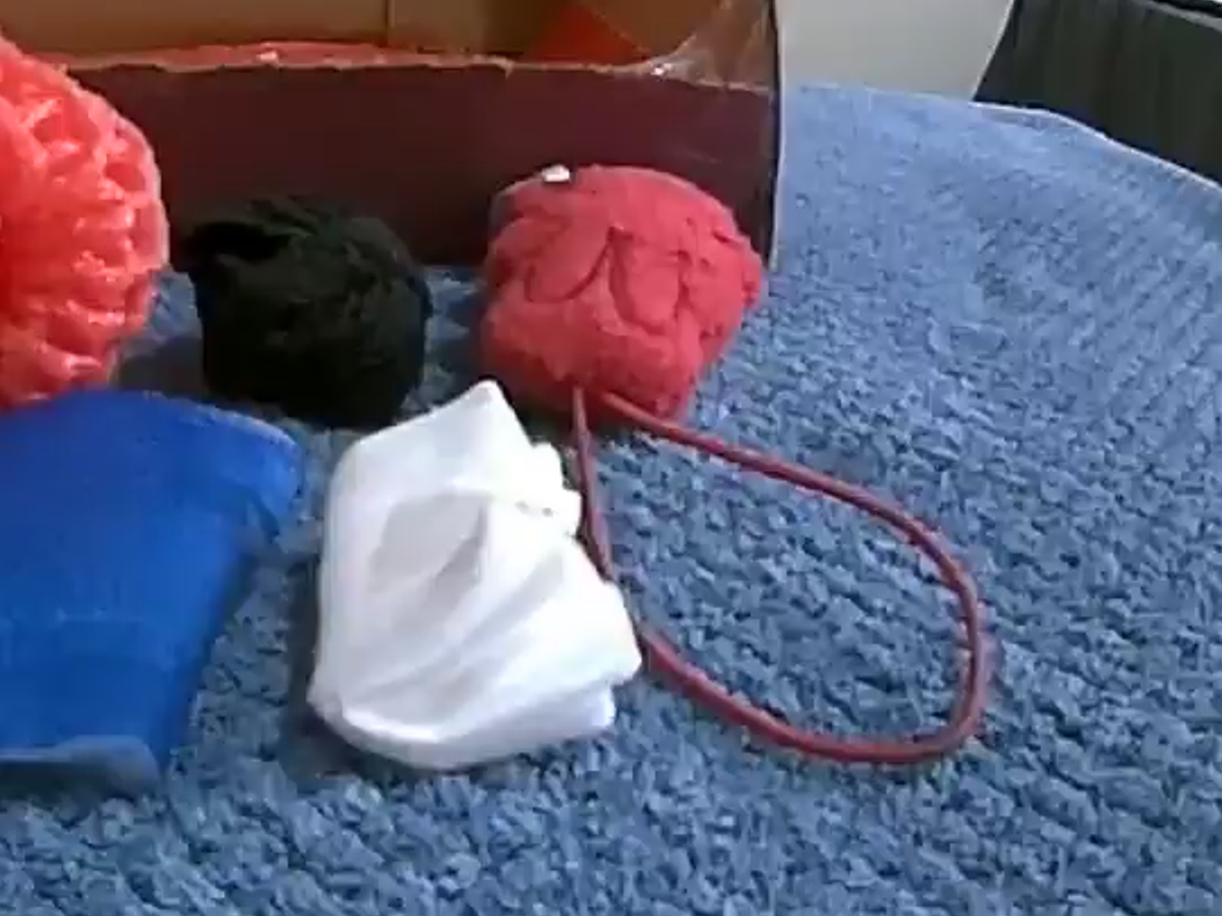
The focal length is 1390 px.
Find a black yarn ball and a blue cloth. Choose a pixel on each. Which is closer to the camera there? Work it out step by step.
Black yarn ball: at (311, 302), depth ≈ 20.4 cm
Blue cloth: at (35, 597), depth ≈ 14.3 cm
Depths: 14.3 < 20.4
Answer: blue cloth
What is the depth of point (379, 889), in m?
0.12
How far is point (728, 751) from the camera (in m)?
0.14
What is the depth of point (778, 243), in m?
0.31
